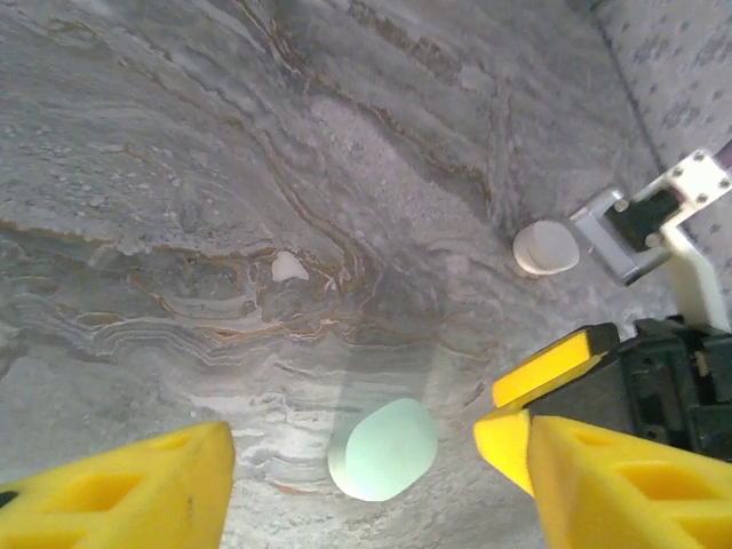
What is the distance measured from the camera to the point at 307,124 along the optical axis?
291 mm

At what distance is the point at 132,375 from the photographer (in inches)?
7.54

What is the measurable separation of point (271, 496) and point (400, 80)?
0.309m

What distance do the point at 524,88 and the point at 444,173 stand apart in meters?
0.199

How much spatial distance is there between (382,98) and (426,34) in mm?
111

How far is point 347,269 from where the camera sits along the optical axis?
272mm

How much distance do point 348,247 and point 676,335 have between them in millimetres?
174

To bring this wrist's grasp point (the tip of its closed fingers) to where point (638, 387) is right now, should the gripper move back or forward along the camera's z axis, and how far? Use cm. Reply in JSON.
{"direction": "forward", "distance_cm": 6.6}

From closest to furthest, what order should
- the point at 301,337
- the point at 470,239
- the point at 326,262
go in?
the point at 301,337
the point at 326,262
the point at 470,239

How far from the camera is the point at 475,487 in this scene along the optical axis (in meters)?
0.272

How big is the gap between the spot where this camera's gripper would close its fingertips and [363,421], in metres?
0.132

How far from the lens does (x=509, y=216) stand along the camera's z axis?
382 mm

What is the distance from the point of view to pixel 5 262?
179 millimetres

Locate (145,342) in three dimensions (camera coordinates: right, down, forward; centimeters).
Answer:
(-10.0, 3.0, 19.8)

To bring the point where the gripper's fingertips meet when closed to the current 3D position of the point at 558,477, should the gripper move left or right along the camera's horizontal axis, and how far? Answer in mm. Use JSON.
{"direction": "right", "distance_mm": 32}

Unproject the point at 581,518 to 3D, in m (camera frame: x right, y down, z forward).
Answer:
(0.033, 0.039, 0.071)

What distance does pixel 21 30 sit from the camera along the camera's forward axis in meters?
0.211

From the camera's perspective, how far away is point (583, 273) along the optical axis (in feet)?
1.374

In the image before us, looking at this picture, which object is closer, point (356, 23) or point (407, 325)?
point (407, 325)

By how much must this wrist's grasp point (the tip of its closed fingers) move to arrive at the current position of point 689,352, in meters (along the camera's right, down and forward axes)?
(0.117, -0.006, 0.072)

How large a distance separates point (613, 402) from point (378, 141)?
0.761 ft

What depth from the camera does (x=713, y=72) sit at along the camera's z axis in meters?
0.623

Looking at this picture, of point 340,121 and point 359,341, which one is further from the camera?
point 340,121

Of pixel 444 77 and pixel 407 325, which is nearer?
pixel 407 325

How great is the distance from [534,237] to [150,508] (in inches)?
13.15

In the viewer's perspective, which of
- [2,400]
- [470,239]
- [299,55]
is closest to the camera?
[2,400]

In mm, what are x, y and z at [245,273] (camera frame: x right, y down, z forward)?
(-66, -1, 235)
